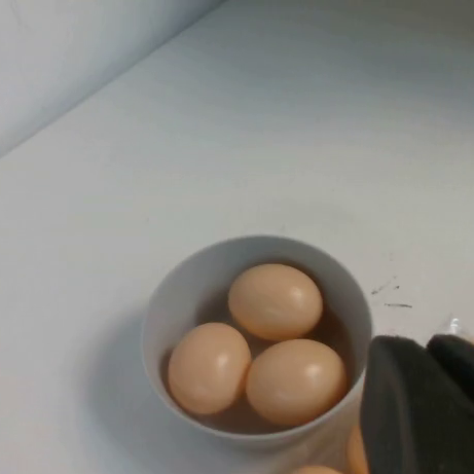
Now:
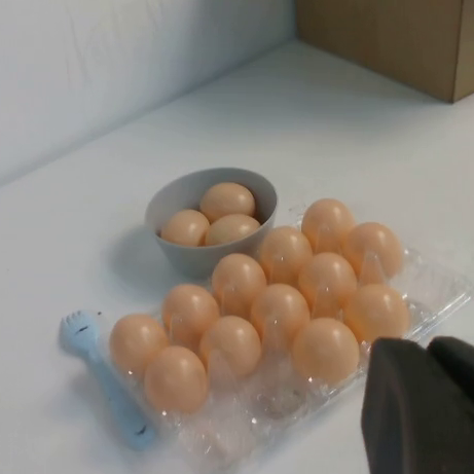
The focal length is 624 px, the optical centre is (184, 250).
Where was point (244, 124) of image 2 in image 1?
[274, 109]
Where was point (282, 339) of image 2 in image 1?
out of view
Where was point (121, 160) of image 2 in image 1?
[94, 172]
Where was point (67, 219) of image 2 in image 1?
[18, 288]
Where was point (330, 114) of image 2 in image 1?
[408, 93]
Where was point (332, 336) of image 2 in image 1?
out of view
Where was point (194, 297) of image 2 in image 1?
out of view
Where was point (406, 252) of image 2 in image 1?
out of view
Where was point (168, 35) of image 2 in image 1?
out of view
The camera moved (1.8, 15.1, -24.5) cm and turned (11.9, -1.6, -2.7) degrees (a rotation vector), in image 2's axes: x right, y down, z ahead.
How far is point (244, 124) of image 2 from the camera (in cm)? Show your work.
In image 1: (274, 109)
Lens distortion: small
Corrected for the turn = (274, 109) rotated by (-11.9, 1.6, 2.7) degrees = (293, 245)
Shift in y = 245 - 124 = 121 px
Pixels from centre = 245 - 250 = -5 px
Depth = (focal length * move down - pixels from centre * move ahead) / shift = (624 * 15.1 - (-5) * (-24.5)) / 121 = (9422.4 - 122.5) / 121 = 9299.9 / 121 = 76.9 cm
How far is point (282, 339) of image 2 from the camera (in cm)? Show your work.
In image 1: out of view, so can't triangulate
Depth: about 43.8 cm
